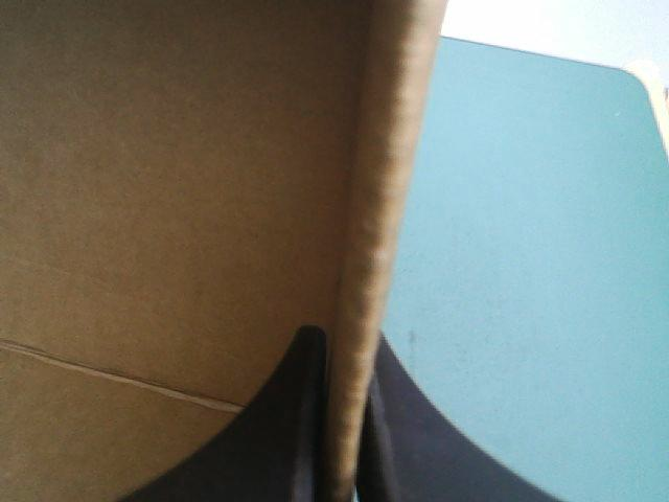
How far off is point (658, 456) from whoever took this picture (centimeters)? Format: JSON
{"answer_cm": 42.4}
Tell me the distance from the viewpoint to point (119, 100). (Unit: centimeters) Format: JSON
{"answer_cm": 16.6}
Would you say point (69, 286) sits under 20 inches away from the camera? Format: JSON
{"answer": true}
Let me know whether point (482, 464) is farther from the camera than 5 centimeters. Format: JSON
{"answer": true}
